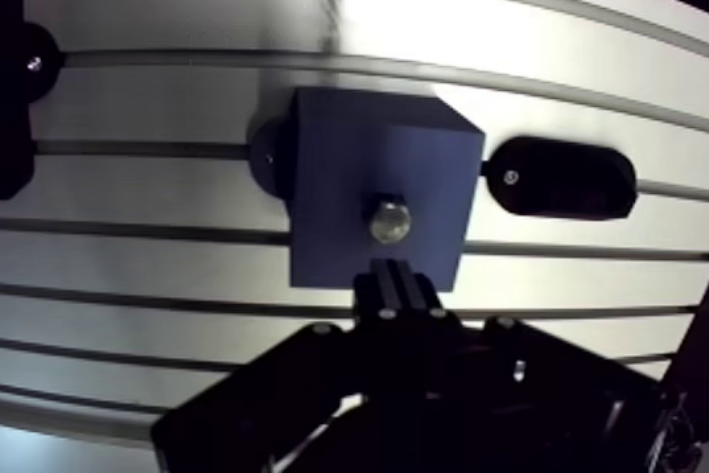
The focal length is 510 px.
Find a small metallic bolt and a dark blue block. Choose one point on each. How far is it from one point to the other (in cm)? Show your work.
Small metallic bolt: pixel (390, 219), depth ≈ 19.6 cm
Dark blue block: pixel (390, 144), depth ≈ 19.1 cm
Offset in the image plane ≈ 2.9 cm
Depth offset = 19.6 - 19.1 = 0.5 cm
Distance = sqrt(offset in the image plane^2 + depth offset^2) = sqrt(2.9^2 + 0.5^2) = 2.9 cm
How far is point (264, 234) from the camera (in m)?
0.292
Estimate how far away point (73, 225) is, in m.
0.286
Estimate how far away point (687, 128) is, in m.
0.257
